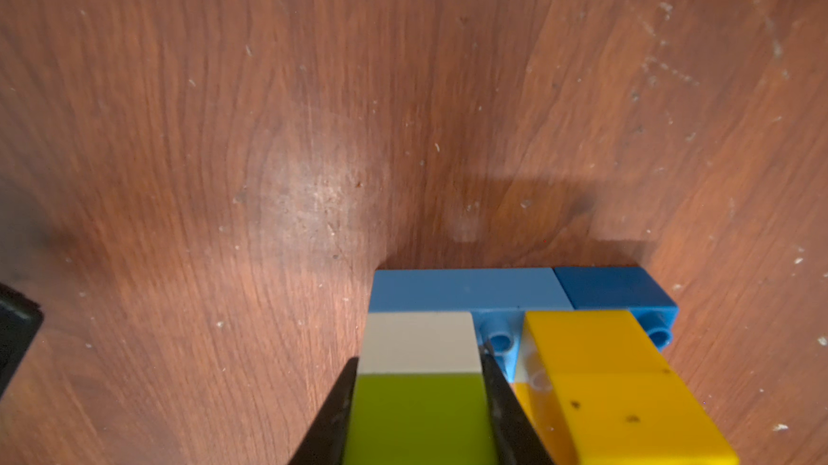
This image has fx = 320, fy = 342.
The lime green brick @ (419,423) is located 3 cm from the end effector's fingertips.
